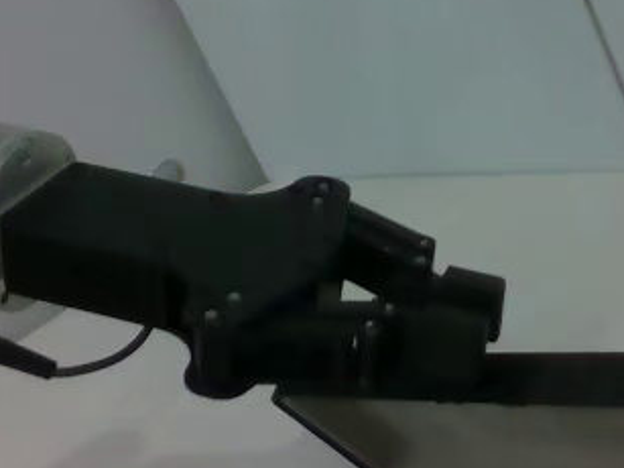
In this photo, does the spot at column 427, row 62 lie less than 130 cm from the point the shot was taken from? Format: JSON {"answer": true}
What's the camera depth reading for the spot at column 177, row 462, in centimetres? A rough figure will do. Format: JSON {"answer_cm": 58}
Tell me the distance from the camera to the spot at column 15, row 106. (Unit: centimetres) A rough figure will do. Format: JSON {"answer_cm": 92}
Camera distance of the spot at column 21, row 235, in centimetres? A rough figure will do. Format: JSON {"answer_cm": 37}
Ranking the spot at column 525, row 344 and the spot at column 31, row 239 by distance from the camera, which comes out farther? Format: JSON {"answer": "spot at column 525, row 344"}
